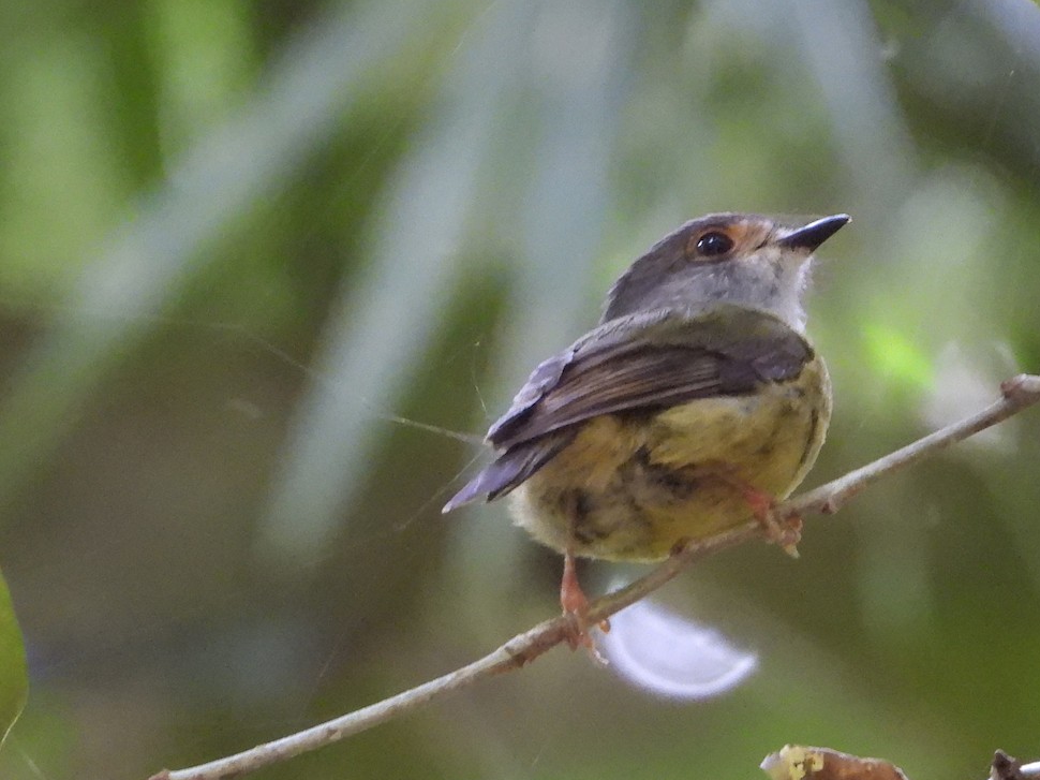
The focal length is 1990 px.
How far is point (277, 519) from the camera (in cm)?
59.5
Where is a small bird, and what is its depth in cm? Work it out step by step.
Location: (670, 406)
Edges: (551, 545), (836, 217)
Size in the image = √((836 - 551)² + (545 - 217)²) = 435 px
Actual size ≈ 10.0 cm
Distance = focal length × actual size / size in the image = 1990 × 10.0 / 435 = 45.7 cm
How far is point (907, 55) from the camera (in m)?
0.564
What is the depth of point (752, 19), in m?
0.552
